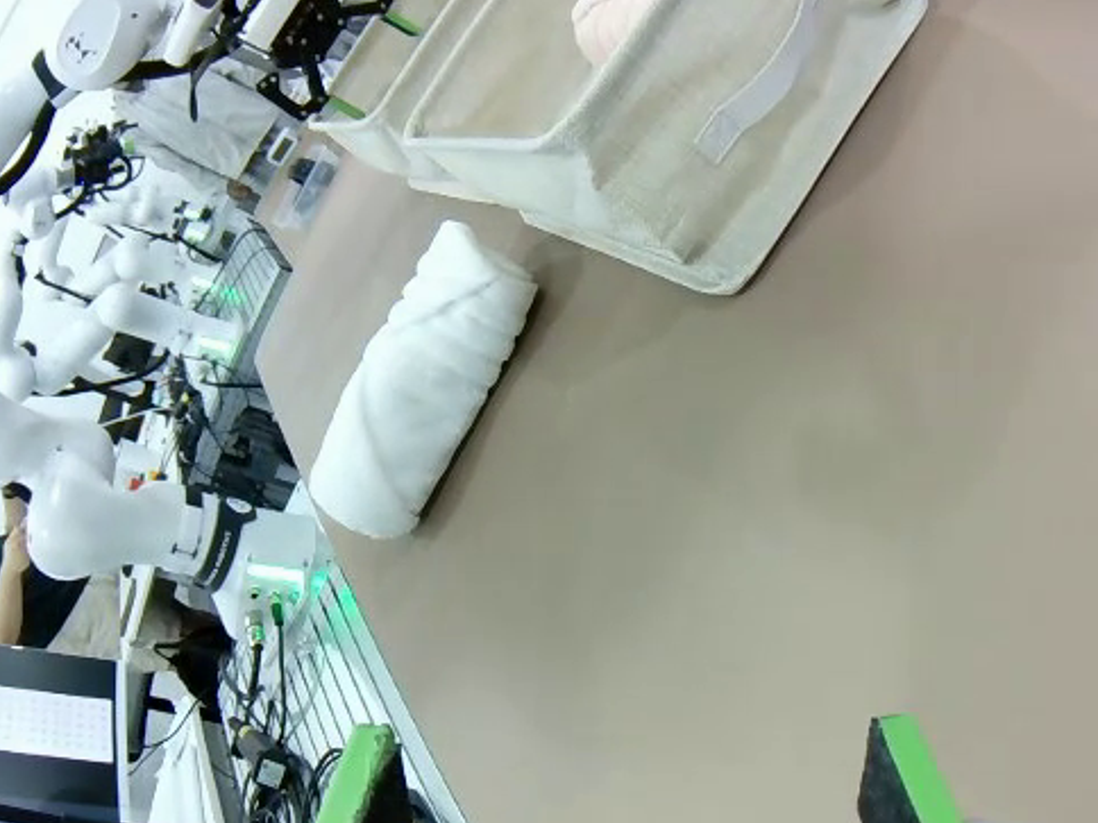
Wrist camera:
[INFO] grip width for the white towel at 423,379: 8.8 cm
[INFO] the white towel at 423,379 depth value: 51.4 cm
